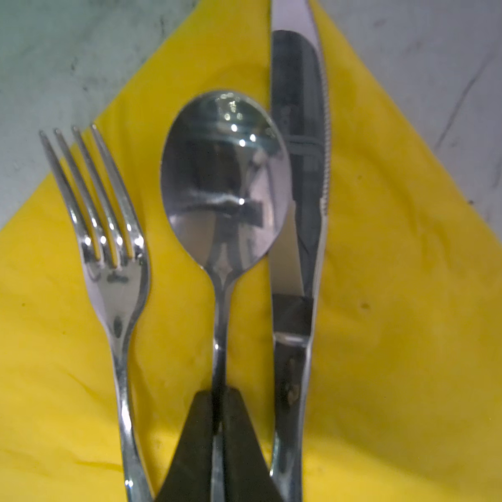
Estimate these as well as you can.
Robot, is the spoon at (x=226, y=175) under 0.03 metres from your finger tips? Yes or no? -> no
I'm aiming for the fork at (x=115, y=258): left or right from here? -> Left, as far as I can tell.
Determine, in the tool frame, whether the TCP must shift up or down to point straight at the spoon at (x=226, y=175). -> It's up.
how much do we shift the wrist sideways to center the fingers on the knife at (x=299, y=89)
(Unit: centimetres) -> My estimate is 2.3 centimetres to the right.
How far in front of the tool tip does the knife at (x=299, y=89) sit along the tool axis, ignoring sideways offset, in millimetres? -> The knife at (x=299, y=89) is 20 millimetres ahead.
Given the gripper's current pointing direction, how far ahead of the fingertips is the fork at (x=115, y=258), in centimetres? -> 1.8 centimetres.
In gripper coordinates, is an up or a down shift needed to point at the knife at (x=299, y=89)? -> It's up.
